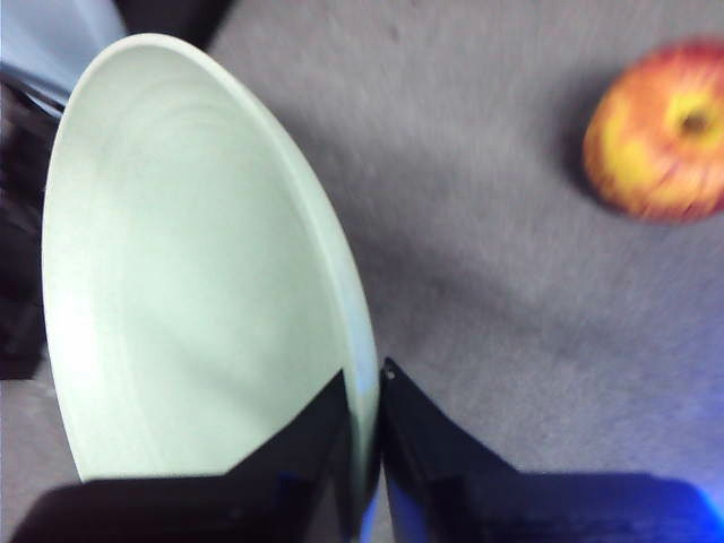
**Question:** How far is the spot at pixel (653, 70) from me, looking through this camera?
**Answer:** 19.6 cm.

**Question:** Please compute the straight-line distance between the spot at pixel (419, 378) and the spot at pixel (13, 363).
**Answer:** About 26.6 cm apart.

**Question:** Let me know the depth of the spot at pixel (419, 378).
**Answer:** Roughly 26.3 cm.

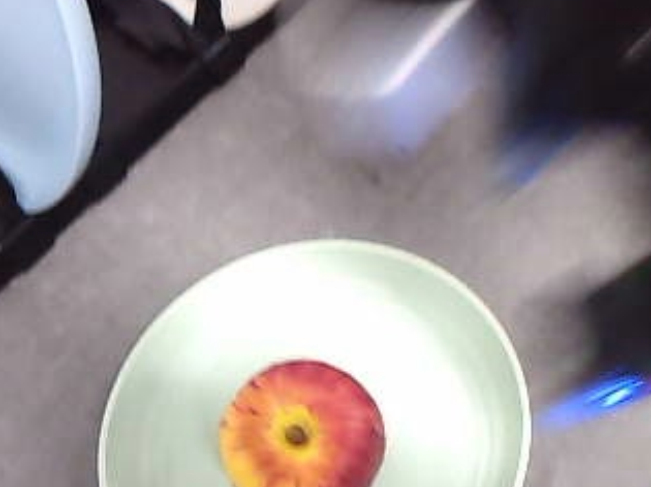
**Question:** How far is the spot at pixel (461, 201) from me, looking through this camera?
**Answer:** 50.9 cm.

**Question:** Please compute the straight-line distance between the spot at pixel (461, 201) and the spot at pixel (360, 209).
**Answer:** About 5.6 cm apart.

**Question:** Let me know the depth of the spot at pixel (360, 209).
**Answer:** Roughly 51.8 cm.

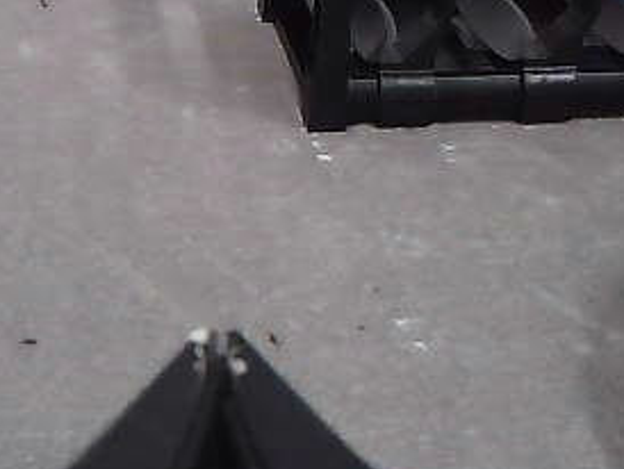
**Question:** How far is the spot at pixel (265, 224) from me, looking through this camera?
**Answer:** 36.0 cm.

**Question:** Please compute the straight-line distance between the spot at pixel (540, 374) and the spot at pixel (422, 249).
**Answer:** About 6.3 cm apart.

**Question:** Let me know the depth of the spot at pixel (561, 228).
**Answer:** Roughly 37.6 cm.

